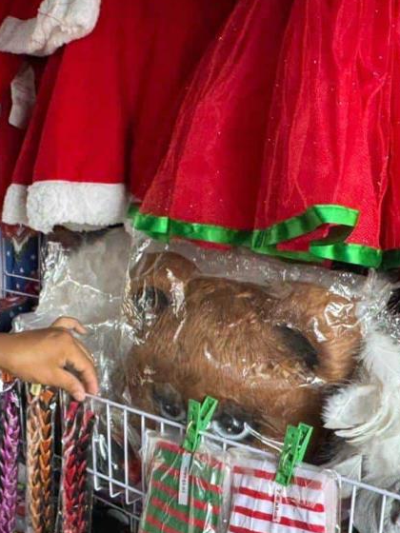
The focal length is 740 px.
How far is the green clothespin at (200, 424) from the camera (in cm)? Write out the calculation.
Endpoints: (207, 396), (187, 451)
Actual span ≈ 7.1 cm
Span in pixels = √((207 - 187)² + (451 - 396)²) = 59 px
Distance from the camera = focal length · actual span / span in pixels = 740 · 7.1 / 59 = 89.1 cm
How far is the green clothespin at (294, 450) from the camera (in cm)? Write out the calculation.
Endpoints: (303, 423), (281, 485)
Actual span ≈ 7.1 cm
Span in pixels = √((303 - 281)² + (485 - 423)²) = 66 px
Distance from the camera = focal length · actual span / span in pixels = 740 · 7.1 / 66 = 79.6 cm
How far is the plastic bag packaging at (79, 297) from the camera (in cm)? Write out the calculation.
Endpoints: (123, 227), (105, 390)
Actual span ≈ 27.9 cm
Span in pixels = √((123 - 105)² + (390 - 227)²) = 164 px
Distance from the camera = focal length · actual span / span in pixels = 740 · 27.9 / 164 = 125.9 cm
